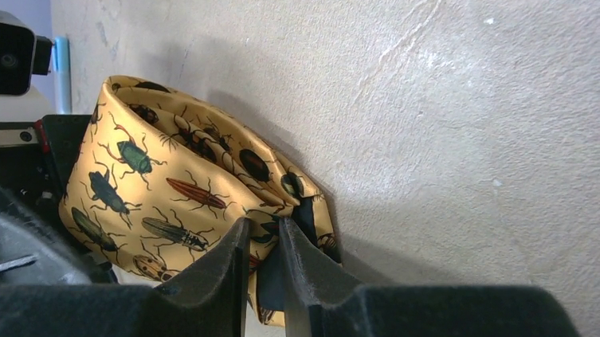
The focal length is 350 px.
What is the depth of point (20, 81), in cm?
20.3
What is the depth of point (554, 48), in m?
0.076
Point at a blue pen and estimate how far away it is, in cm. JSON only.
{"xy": [61, 47], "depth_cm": 45.1}
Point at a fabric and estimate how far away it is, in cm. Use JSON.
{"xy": [178, 172], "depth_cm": 13.5}
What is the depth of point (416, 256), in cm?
10.8
